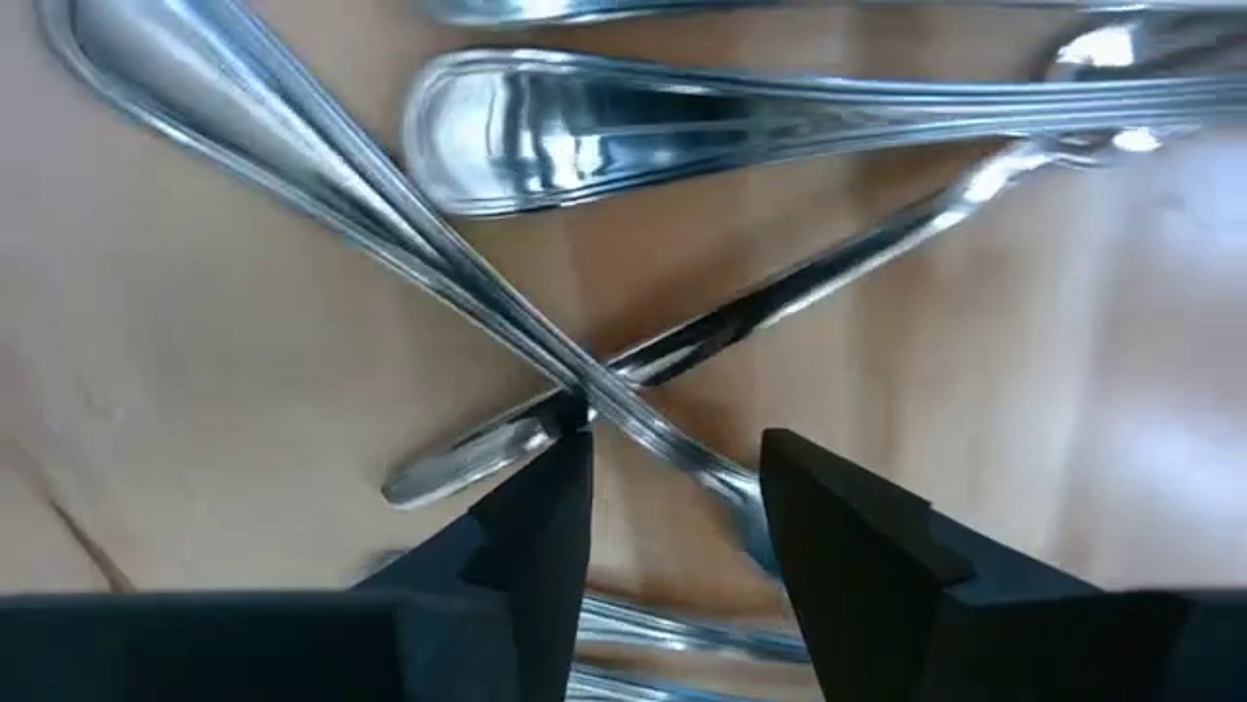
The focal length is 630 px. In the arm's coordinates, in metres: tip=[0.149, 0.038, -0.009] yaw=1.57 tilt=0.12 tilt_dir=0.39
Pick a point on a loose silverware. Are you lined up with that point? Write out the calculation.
Loose silverware: at (643, 373)
Going straight down, the gripper lands at: (680, 446)
Offset right in the picture ≈ -0.007 m
Offset up in the picture ≈ 0.015 m
Picture right, in the arm's axes = (cos(yaw), sin(yaw)) = (cos(1.57), sin(1.57)) = (0.001, 1.000)
Picture up, in the arm's axes = (-sin(yaw), cos(yaw)) = (-1.000, 0.001)
Move = offset right · picture right + offset up · picture up = -0.007 · (0.001, 1.000) + 0.015 · (-1.000, 0.001) = (-0.015, -0.007) m
Target = tip + move = (0.149, 0.038) + (-0.015, -0.007) = (0.134, 0.031) m
Distance to move = √((-0.015)² + (-0.007)²) = 0.017 m
Lined up (within 0.02 m)? 0.017 < 0.02, so yes
